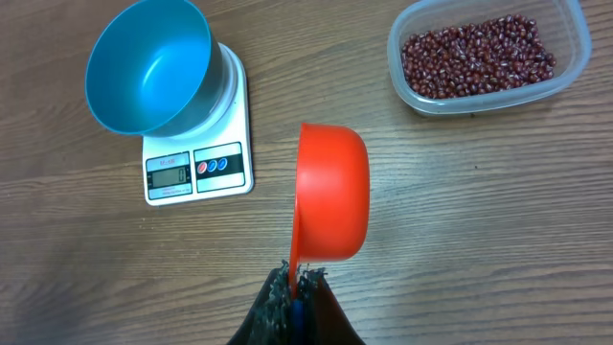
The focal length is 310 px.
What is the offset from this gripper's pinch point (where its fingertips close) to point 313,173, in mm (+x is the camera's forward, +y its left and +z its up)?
(0, -3, 34)

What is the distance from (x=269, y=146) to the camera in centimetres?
39.5

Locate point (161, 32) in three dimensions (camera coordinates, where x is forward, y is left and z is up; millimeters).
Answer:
(393, 182, 177)

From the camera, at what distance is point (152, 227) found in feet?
1.365

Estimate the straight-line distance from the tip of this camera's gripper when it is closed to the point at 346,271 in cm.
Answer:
26.1

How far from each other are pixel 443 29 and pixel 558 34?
0.099 meters

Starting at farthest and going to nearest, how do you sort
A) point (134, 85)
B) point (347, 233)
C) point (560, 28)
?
point (134, 85) > point (560, 28) > point (347, 233)

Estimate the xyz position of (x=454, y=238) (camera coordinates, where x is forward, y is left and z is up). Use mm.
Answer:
(319, -155, -69)

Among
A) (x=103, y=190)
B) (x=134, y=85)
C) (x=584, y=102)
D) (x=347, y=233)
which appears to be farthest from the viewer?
(x=103, y=190)

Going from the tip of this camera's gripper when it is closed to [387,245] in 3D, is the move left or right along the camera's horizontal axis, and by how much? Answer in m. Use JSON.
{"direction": "right", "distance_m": 0.090}

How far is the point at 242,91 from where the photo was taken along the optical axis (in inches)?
15.59

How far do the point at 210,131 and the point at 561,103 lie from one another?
39.3 cm

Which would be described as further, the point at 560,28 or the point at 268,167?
the point at 268,167

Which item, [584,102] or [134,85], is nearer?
[584,102]

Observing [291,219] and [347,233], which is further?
[291,219]

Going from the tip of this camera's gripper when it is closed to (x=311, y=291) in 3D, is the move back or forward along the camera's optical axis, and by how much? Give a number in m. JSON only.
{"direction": "back", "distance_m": 0.019}

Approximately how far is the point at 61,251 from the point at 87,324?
0.114m

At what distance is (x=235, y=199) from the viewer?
1.287ft

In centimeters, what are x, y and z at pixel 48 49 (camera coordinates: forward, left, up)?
(55.0, 45.6, 21.7)

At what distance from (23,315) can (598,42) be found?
2.606ft

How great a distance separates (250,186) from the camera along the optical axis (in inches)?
14.83

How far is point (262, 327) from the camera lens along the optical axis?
60 millimetres

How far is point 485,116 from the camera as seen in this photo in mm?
334

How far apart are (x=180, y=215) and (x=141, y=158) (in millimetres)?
110

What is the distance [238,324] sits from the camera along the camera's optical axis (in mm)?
359

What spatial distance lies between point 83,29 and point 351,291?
0.609 m

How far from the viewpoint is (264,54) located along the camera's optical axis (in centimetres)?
42.5
